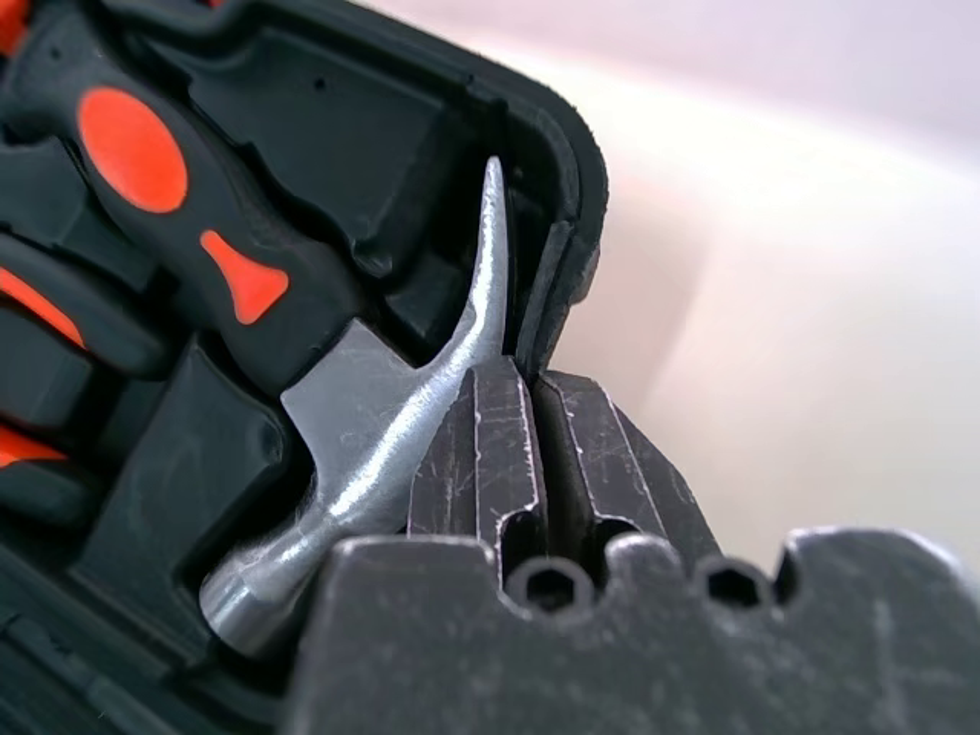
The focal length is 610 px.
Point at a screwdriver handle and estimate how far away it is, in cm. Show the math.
Pixel: (280, 294)
Opposite edges: (129, 237), (222, 144)
Size in pixels = √((222 - 129)² + (237 - 144)²) = 132 px
Physical size ≈ 2.4 cm
Distance = focal length · physical size / size in pixels = 610 · 2.4 / 132 = 11.1 cm
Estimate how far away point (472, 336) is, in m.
0.097
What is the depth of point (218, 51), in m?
0.112
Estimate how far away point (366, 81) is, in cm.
10.7
